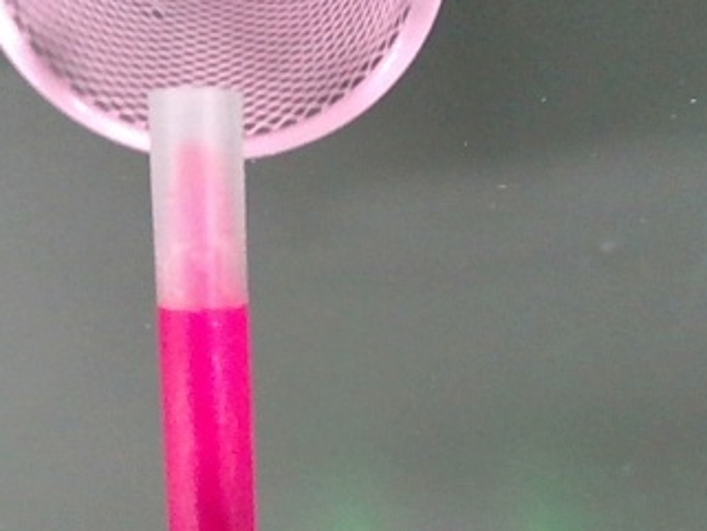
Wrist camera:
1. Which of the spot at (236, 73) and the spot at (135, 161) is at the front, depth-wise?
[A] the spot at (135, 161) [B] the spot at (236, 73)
[B] the spot at (236, 73)
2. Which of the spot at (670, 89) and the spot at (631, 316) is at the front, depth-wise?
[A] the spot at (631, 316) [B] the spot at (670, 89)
[B] the spot at (670, 89)
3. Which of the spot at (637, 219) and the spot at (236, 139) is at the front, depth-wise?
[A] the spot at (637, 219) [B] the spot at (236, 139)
[B] the spot at (236, 139)
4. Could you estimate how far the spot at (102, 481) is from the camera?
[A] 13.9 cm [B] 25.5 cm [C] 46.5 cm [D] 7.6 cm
[C] 46.5 cm
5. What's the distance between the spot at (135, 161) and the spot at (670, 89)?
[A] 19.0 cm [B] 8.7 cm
[A] 19.0 cm
